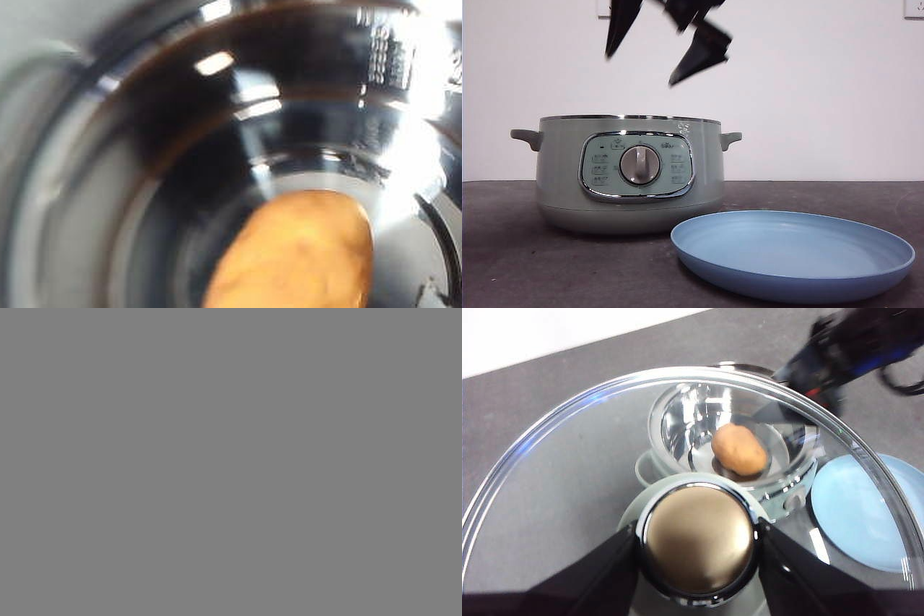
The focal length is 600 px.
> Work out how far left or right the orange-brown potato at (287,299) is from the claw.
0.029 metres right
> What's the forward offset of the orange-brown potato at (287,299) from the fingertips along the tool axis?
0.072 metres
